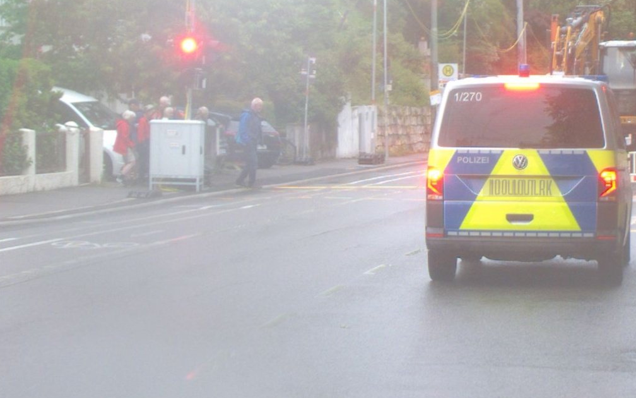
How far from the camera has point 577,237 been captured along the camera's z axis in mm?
19507

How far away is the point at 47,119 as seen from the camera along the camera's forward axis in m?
39.3

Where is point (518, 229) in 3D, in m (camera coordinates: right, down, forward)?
(1.83, 0.27, 19.59)

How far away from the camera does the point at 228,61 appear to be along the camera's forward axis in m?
41.9

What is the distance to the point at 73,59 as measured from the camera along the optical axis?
48445mm

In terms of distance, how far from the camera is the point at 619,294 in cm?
1941

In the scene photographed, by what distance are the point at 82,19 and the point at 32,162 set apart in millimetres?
10196

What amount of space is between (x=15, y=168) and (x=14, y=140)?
0.48 m

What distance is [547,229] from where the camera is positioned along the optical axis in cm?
1956

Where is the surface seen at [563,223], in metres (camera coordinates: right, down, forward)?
(2.22, 0.22, 19.52)

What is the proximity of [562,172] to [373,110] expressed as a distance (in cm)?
4713

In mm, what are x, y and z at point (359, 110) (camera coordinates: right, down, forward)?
(1256, -2628, 64461)

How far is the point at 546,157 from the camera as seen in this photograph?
19544 mm

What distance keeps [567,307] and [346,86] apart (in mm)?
44672

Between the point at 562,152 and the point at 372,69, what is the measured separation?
5420cm

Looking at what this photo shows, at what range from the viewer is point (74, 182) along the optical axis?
39622 millimetres

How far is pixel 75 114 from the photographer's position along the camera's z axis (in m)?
40.6
